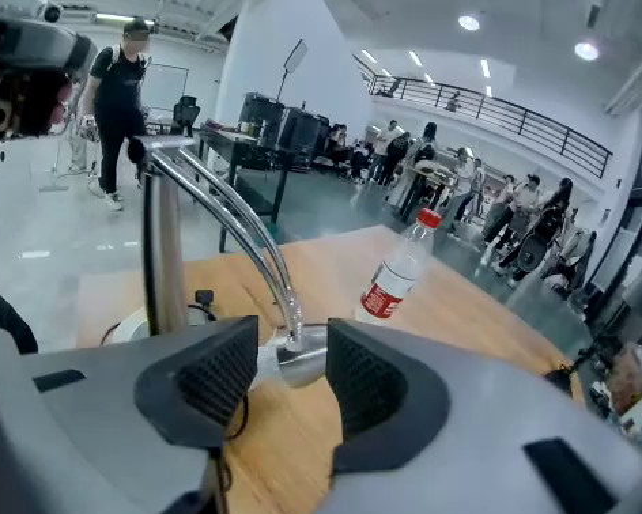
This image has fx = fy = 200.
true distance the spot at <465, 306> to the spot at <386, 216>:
2541 mm.
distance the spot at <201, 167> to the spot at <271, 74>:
3087 mm.
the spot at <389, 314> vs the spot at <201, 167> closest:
The spot at <201, 167>.
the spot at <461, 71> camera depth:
2969 mm.
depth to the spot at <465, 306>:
551 mm.
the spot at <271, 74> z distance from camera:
2026 mm.
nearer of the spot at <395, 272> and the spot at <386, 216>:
The spot at <395, 272>.
